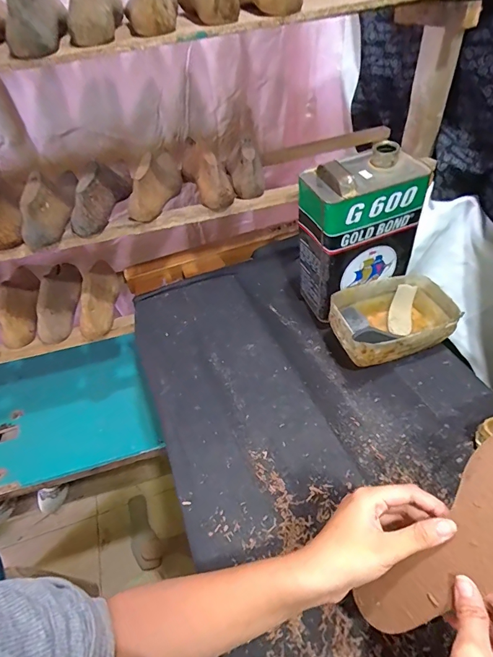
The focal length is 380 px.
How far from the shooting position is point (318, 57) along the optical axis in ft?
3.380

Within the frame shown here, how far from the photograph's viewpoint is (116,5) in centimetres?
51.5

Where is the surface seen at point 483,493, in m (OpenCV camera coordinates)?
(0.179, 0.125, 0.286)

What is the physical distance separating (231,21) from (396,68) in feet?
1.823

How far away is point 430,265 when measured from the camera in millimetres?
784

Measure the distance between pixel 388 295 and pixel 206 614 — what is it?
0.533 metres

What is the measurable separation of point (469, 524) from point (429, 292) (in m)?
0.422

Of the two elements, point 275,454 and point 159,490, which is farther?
point 159,490

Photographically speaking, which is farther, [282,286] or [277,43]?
[277,43]

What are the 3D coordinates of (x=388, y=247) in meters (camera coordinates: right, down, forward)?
(0.227, -0.129, 0.605)

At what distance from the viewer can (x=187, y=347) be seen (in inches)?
25.88

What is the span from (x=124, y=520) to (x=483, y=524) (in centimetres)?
130.5

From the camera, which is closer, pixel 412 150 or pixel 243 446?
pixel 243 446

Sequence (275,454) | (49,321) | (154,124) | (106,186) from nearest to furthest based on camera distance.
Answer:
(275,454), (106,186), (49,321), (154,124)

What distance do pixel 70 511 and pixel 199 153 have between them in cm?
137.8

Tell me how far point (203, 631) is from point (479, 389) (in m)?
0.475

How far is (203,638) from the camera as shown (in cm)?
30.5

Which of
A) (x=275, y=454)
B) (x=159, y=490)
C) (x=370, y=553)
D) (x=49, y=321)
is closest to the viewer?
(x=370, y=553)

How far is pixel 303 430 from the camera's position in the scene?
52.7 centimetres

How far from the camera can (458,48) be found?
0.639 meters

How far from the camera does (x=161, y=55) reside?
75.9cm

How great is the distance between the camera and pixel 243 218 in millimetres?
1033

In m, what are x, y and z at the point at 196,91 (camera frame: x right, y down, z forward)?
(-0.111, -0.525, 0.837)
